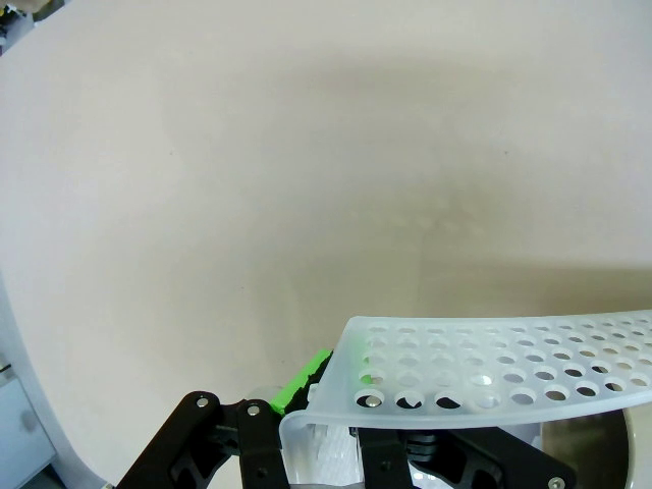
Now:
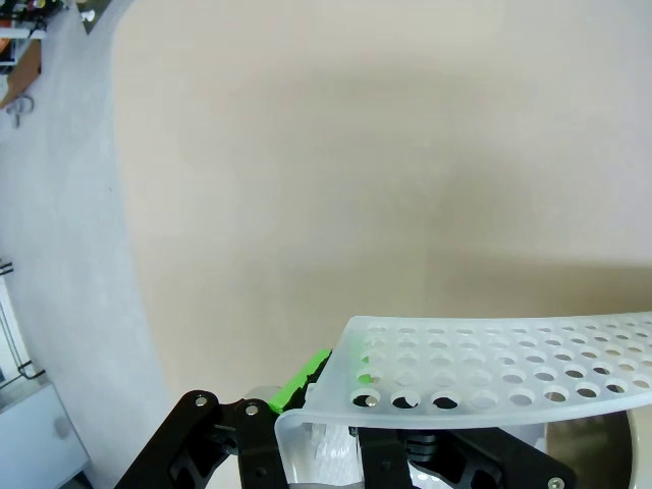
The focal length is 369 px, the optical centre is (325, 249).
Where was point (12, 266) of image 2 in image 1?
out of view
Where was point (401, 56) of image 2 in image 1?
[58, 111]
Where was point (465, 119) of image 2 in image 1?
[79, 145]
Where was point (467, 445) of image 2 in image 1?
on the gripper
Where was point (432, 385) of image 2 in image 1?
on the gripper
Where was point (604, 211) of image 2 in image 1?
[149, 194]
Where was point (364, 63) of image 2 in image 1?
[48, 118]
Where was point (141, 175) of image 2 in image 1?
out of view
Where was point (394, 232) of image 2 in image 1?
[66, 219]
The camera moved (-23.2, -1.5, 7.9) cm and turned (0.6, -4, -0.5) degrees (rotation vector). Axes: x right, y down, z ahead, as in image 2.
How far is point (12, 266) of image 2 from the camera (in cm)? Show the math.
Match in image 1: out of view, so can't triangulate
Depth ≈ 229.2 cm
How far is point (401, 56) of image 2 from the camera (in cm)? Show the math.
Match in image 1: (58, 111)
Lens distortion: too large to triangulate
Depth ≈ 16.0 cm
